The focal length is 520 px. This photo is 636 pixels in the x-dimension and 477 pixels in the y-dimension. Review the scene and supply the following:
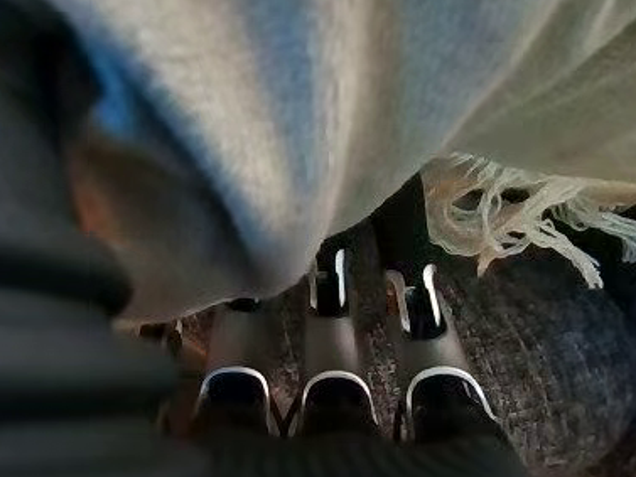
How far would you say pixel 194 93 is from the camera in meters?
0.060

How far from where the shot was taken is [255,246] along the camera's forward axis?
75 millimetres

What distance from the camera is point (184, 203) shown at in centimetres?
7.2

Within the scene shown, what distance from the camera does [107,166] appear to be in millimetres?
68

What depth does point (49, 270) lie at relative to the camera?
0.050 m

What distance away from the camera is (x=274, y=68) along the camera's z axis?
62 mm

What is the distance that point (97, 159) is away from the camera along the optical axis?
0.218 feet

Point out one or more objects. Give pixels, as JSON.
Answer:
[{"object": "cushion", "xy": [550, 368]}]
